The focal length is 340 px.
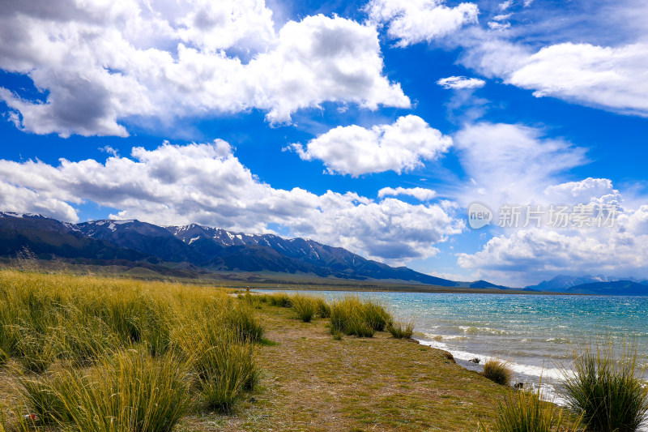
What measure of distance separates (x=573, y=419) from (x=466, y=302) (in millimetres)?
72808

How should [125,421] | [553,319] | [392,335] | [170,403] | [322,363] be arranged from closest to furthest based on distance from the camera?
[125,421]
[170,403]
[322,363]
[392,335]
[553,319]

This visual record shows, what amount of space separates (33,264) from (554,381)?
16623 mm

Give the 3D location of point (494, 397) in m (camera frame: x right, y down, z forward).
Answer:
(3.03, 3.23, 6.00)

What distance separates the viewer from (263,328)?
10023mm

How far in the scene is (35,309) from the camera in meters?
7.76

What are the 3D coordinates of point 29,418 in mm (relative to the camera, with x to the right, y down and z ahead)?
(-3179, 2187, 3645)

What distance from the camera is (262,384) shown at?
586cm

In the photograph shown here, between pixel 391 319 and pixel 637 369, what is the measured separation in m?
7.38

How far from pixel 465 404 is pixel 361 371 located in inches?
92.0

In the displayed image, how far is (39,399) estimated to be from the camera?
3781 millimetres

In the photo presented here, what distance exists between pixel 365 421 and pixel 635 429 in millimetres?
3906

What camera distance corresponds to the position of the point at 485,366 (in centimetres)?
792

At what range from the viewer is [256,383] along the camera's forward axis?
5.60 m

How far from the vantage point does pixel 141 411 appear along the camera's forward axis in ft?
11.2

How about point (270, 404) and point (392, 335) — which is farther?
point (392, 335)

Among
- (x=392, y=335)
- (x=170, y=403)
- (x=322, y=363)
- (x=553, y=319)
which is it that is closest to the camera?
(x=170, y=403)

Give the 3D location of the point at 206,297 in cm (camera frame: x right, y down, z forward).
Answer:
(-371, 257, 1070)

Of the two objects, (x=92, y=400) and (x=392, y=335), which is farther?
(x=392, y=335)

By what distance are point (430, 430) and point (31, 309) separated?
8.82 meters

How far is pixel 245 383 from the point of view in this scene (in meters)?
5.32

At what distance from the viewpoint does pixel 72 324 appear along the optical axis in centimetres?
601

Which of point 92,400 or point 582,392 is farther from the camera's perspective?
point 582,392
